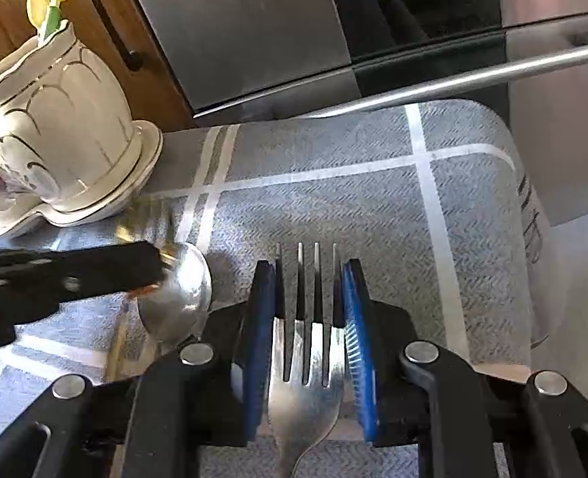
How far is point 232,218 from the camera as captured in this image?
0.219m

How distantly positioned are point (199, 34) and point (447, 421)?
44.8 centimetres

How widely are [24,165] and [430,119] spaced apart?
0.231 m

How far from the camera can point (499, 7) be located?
0.381m

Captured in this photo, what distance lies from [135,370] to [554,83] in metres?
0.547

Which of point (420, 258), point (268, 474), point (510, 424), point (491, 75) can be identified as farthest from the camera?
point (491, 75)

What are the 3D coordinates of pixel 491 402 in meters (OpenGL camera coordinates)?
(0.038, -0.033, -0.072)

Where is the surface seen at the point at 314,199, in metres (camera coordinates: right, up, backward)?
(0.010, 0.019, -0.208)

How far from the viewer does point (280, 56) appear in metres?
0.434

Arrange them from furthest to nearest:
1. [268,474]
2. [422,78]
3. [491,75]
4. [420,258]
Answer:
[422,78] → [491,75] → [420,258] → [268,474]

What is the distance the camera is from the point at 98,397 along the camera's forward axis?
0.242 feet

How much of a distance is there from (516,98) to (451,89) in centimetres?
12.6

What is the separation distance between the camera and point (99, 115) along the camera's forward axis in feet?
0.688

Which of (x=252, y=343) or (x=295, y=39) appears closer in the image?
(x=252, y=343)

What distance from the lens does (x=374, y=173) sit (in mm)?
205

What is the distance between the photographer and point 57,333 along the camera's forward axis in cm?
20.4

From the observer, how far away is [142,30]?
0.399 meters

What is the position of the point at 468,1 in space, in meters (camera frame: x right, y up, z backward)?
(0.195, 0.256, -0.378)

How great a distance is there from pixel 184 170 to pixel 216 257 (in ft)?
0.281

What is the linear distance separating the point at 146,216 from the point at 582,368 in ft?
2.185

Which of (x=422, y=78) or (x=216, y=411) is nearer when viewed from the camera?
(x=216, y=411)

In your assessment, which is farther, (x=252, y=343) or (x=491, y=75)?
(x=491, y=75)

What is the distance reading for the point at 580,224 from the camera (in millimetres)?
683
